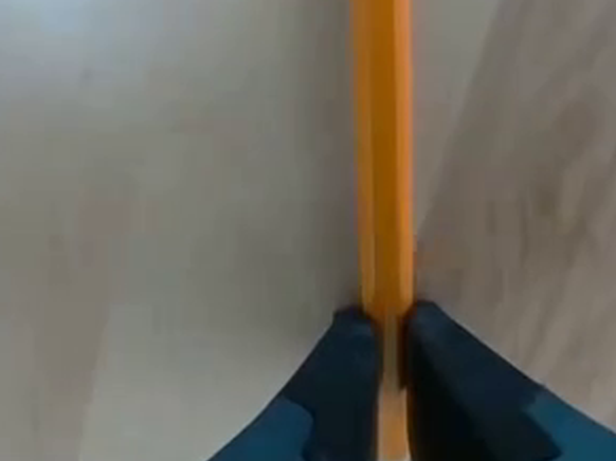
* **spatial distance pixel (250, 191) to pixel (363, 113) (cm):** 2
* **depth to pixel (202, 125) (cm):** 9
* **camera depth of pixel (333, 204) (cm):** 10
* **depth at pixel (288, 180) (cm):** 10
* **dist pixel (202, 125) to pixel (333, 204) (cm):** 2
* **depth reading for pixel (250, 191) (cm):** 10
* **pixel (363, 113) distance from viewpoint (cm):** 9
